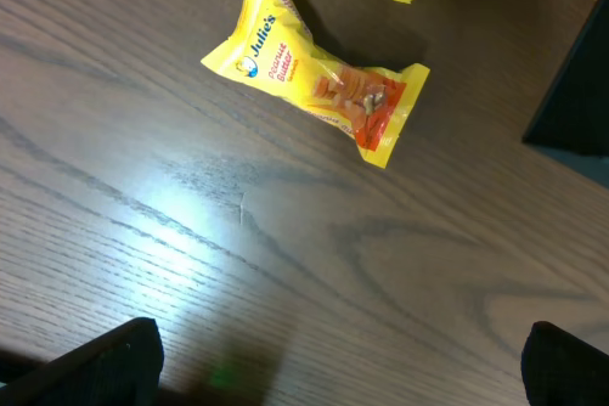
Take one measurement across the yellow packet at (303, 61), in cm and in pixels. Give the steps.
Actual span ≈ 10.8 cm
Endpoints: (237, 24), (405, 119)
Apparent span = √((405 − 237)² + (119 − 24)²) = 193 px
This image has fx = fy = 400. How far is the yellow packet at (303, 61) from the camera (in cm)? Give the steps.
Depth = focal length × actual span / apparent span = 400 × 10.8 / 193 = 22.4 cm
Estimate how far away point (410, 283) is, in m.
0.289
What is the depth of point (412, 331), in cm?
29.7
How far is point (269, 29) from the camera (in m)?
0.209
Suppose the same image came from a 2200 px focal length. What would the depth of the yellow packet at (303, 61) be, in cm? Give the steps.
Depth = focal length × actual span / apparent span = 2200 × 10.8 / 193 = 123.1 cm
